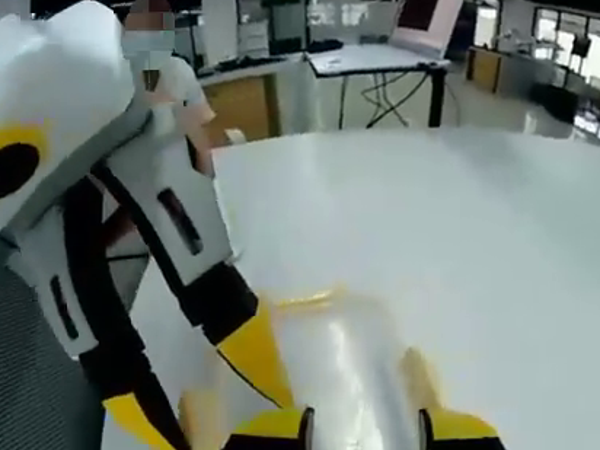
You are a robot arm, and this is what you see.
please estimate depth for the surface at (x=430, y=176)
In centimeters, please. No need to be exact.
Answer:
Approximately 43 cm.
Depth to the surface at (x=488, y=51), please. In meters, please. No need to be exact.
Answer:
Looks like 3.62 m.
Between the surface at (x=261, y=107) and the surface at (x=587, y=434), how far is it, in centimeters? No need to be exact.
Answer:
My estimate is 212 cm.
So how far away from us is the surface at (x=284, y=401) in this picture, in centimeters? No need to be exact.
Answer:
11 cm or so.
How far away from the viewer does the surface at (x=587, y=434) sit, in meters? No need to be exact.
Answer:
Around 0.12 m.
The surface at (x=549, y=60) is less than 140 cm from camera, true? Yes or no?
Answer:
No
